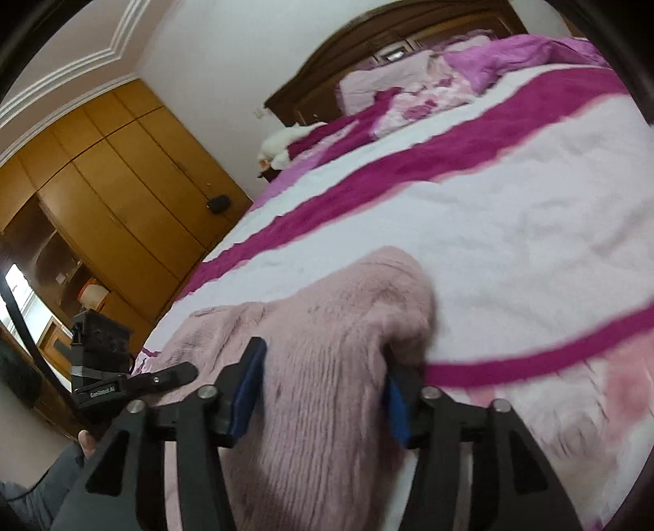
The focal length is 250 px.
**Question:** Please report the distance between the lens and the surface at (199, 230). (Unit: cm) Answer in JSON.
**Answer:** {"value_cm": 206.4}

**Question:** hey which is further back, the surface at (404, 348) or the surface at (360, 459)
Answer in JSON.
**Answer:** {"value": "surface at (404, 348)"}

**Question:** Say how far the surface at (199, 230) is from the surface at (181, 105). (Unit: cm) Answer in JSON.
**Answer:** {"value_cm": 139.8}

**Question:** Camera distance of the surface at (181, 105)? (Unit: cm) Answer in JSON.
**Answer:** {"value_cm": 183.2}

**Question:** I'd like the distance from the camera to the surface at (133, 201). (Unit: cm) Answer in JSON.
**Answer:** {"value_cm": 160.2}

